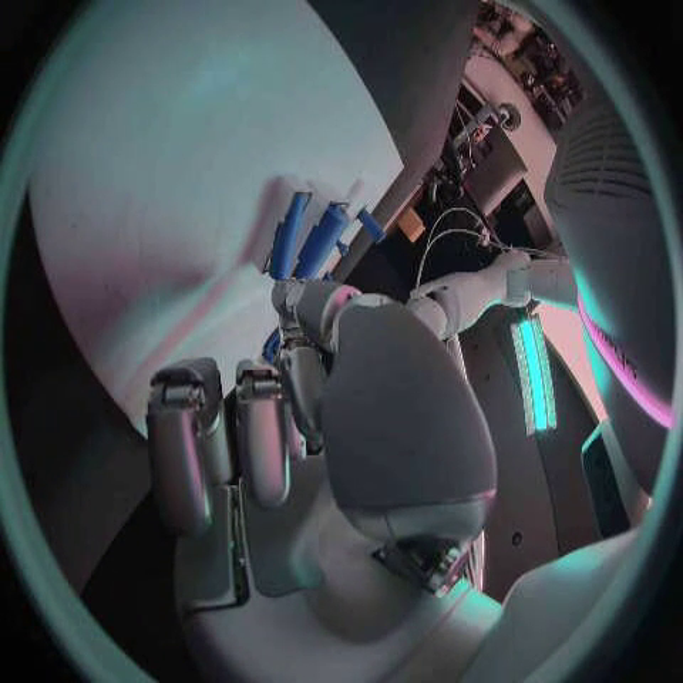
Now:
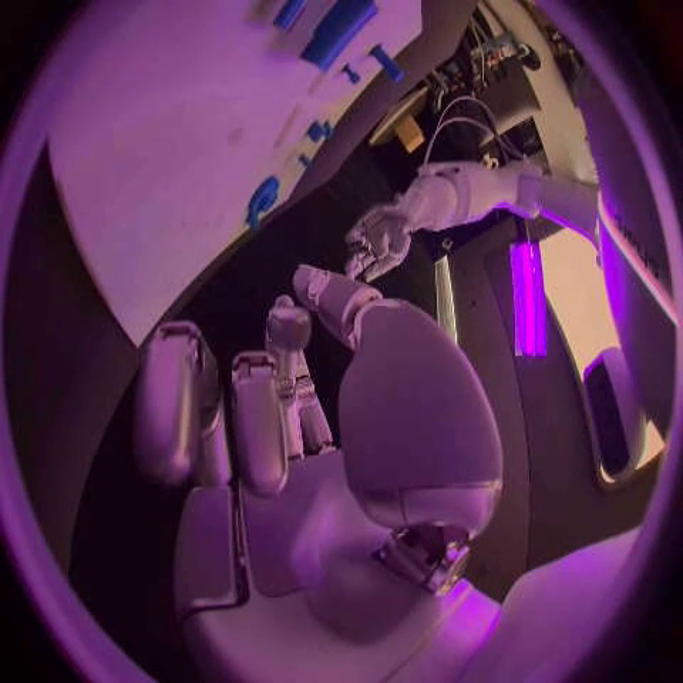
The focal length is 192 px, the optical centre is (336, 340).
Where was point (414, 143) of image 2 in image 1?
[416, 233]
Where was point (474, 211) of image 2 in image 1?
[465, 322]
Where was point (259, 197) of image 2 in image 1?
[269, 344]
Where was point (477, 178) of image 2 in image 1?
[464, 290]
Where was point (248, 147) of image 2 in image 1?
[256, 325]
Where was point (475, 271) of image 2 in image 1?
[486, 344]
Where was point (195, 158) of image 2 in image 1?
[215, 354]
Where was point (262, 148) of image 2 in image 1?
[268, 318]
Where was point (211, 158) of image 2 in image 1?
[227, 347]
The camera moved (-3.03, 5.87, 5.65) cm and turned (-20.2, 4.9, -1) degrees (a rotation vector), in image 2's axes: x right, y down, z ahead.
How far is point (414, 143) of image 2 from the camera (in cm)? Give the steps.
In image 1: (416, 233)
Lens distortion: too large to triangulate
Estimated depth ≈ 131.6 cm
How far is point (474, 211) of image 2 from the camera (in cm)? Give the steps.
In image 1: (465, 322)
Lens distortion: too large to triangulate
Estimated depth ≈ 29.7 cm
